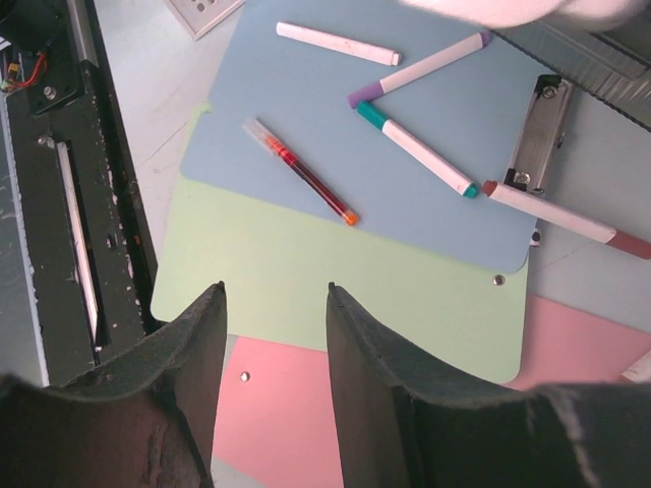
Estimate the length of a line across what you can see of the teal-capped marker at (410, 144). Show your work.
Real size ≈ 12.3 cm
Opposite edges: (359, 104), (476, 195)
Size in pixels = √((476 − 359)² + (195 − 104)²) = 148 px
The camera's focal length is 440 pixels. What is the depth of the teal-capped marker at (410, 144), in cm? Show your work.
Depth = focal length × real size / size in pixels = 440 × 12.3 / 148 = 36.6 cm
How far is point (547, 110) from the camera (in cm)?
32.9
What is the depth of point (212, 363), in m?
0.113
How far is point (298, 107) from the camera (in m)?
0.401
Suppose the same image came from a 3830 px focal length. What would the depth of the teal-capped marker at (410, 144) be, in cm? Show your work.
Depth = focal length × real size / size in pixels = 3830 × 12.3 / 148 = 318.3 cm
